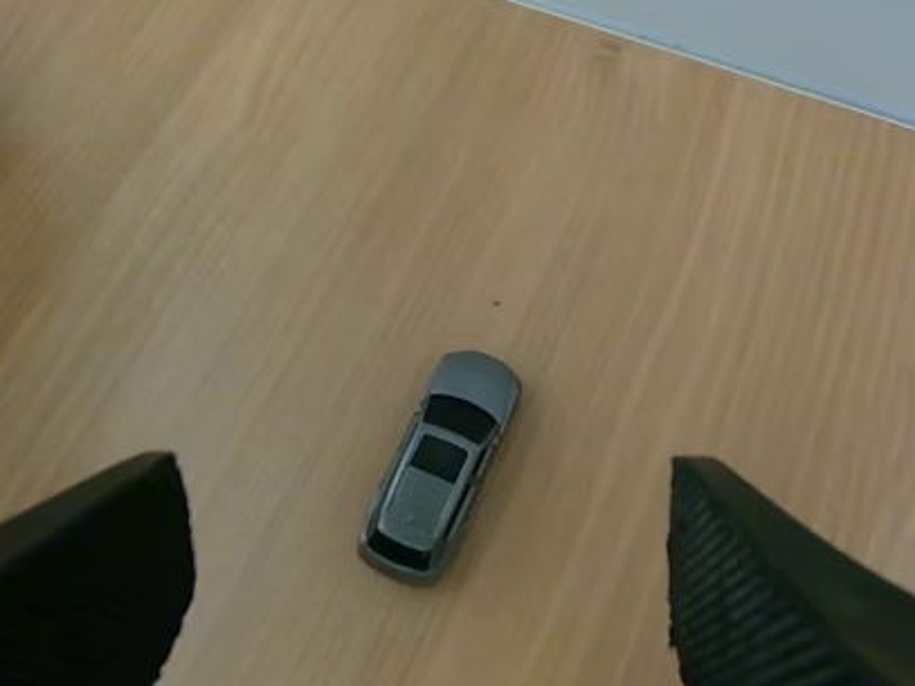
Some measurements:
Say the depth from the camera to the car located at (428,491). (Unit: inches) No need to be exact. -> approx. 9 in
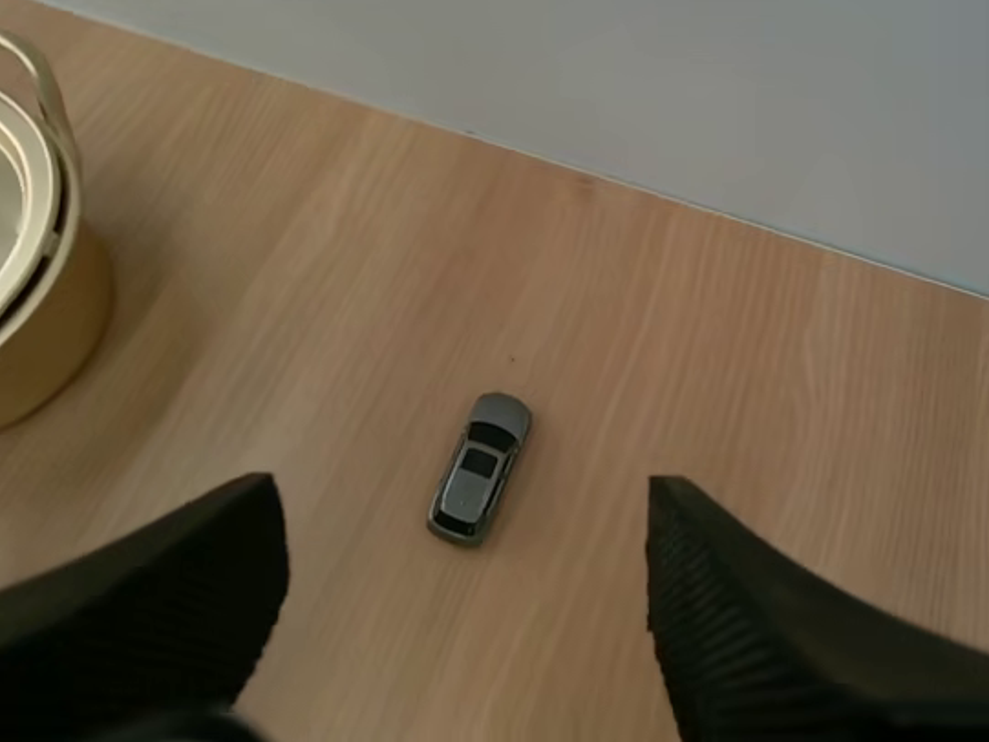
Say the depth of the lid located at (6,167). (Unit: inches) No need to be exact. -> approx. 12 in
